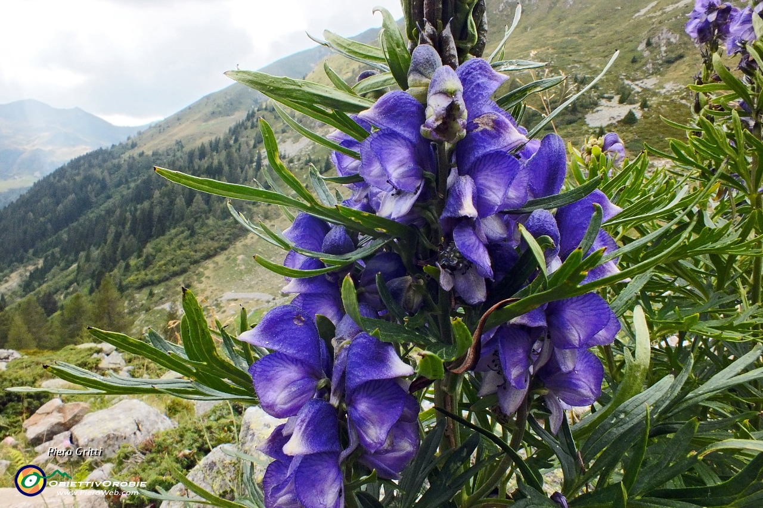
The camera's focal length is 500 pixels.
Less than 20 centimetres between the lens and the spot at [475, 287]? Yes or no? Yes
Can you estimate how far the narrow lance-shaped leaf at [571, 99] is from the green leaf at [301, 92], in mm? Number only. 92
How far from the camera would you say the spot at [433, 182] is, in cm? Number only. 15.7
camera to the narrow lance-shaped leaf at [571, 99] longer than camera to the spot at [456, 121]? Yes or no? Yes
